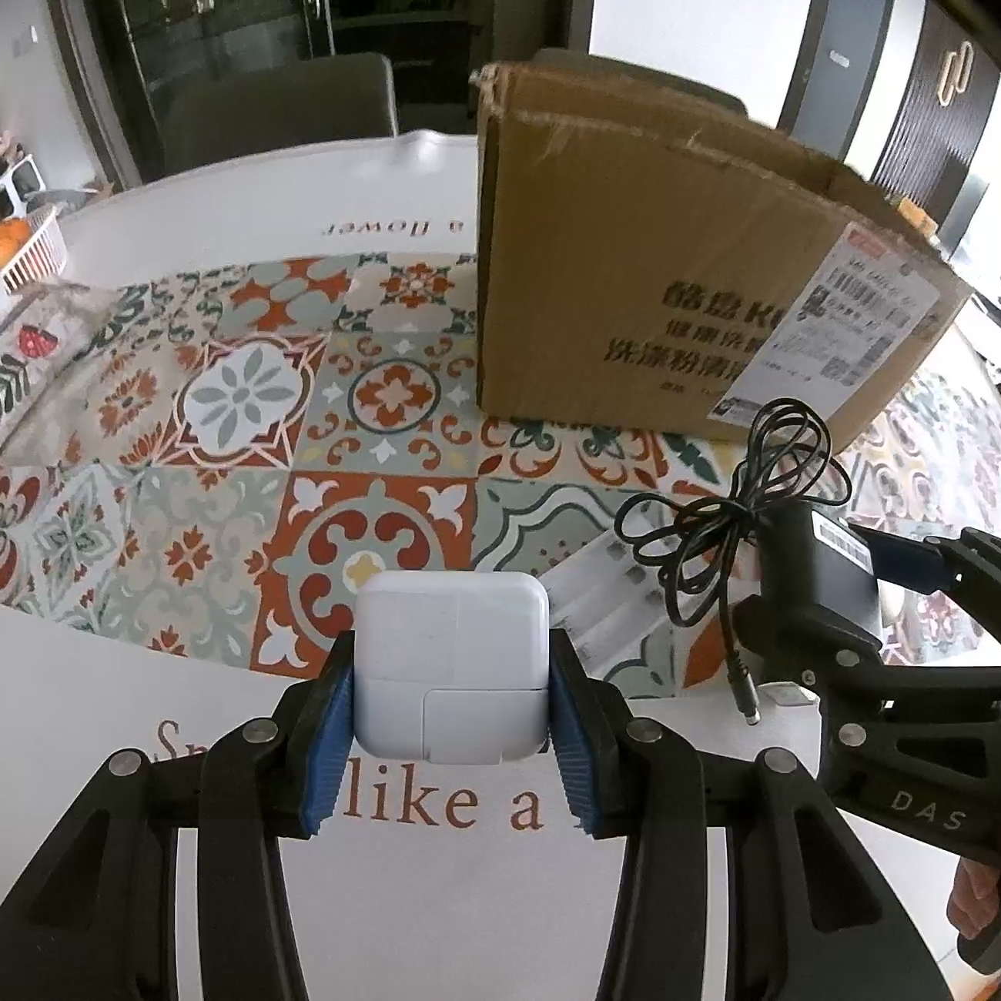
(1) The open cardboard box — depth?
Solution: 147 millimetres.
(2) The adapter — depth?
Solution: 115 millimetres.
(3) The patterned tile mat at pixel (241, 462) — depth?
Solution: 233 millimetres.
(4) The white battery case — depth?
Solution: 187 millimetres.
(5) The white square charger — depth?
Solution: 99 millimetres.
